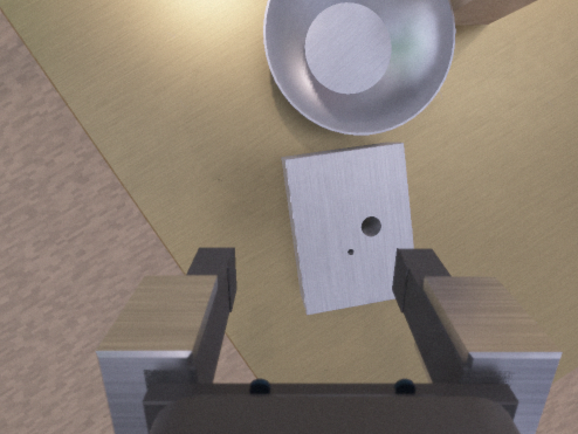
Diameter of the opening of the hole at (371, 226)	14 mm
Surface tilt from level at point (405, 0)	40°
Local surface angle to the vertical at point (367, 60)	90°
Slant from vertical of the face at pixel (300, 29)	59°
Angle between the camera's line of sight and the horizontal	77°
